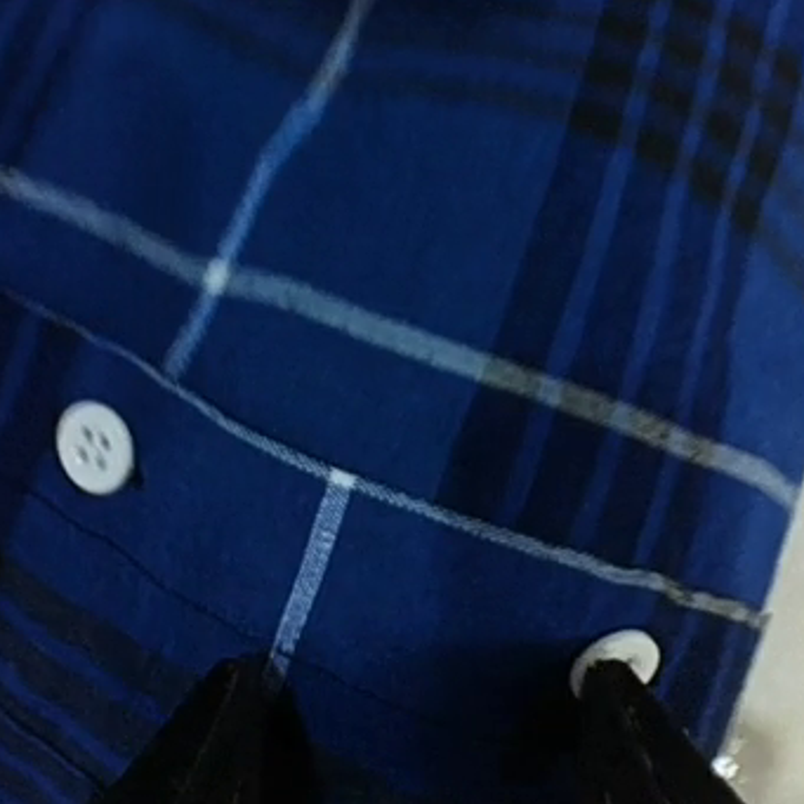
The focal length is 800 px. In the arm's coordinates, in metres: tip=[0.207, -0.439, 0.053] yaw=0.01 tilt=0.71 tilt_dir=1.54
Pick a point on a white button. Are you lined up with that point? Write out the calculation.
White button: at (97, 451)
Spot straight below the gripper: (421, 702)
Error right in the image ≈ -0.045 m
Error up in the image ≈ 0.031 m
Image right, in the arm's axes = (cos(yaw), sin(yaw)) = (cos(0.01), sin(0.01)) = (1.000, 0.010)
Image up, in the arm's axes = (-sin(yaw), cos(yaw)) = (-0.010, 1.000)
Move = error right * image right + error up * image up = -0.045 * (1.000, 0.010) + 0.031 * (-0.010, 1.000) = (-0.045, 0.031) m
New position = tip + move = (0.207, -0.439) + (-0.045, 0.031) = (0.162, -0.408) m
Length of the move = sqrt((-0.045)^2 + 0.031^2) = 0.055 m
Lined up (within 0.02 m)? 0.055 >= 0.02, so no
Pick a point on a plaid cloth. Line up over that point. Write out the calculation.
Plaid cloth: at (427, 187)
Spot straight below the gripper: (421, 702)
Error right in the image ≈ 0.000 m
Error up in the image ≈ 0.070 m
Image right, in the arm's axes = (cos(yaw), sin(yaw)) = (cos(0.01), sin(0.01)) = (1.000, 0.010)
Image up, in the arm's axes = (-sin(yaw), cos(yaw)) = (-0.010, 1.000)
Move = error right * image right + error up * image up = 0.000 * (1.000, 0.010) + 0.070 * (-0.010, 1.000) = (-0.001, 0.070) m
New position = tip + move = (0.207, -0.439) + (-0.001, 0.070) = (0.206, -0.369) m
Length of the move = sqrt((-0.001)^2 + 0.070^2) = 0.070 m
Lined up before the move (within 0.02 m)? 0.070 >= 0.02, so no
